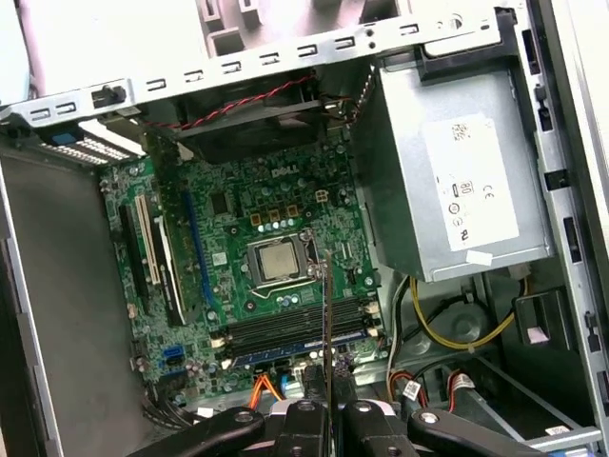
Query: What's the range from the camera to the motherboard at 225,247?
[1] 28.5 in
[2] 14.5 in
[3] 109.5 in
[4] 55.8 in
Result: [2]
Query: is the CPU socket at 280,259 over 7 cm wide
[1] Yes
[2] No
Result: [2]
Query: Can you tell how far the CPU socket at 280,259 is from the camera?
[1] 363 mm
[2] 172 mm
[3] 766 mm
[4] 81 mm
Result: [1]
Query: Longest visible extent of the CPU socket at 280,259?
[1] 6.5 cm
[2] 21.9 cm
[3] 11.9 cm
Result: [1]
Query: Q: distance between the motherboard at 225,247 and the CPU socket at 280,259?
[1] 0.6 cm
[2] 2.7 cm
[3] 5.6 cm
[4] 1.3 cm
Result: [3]
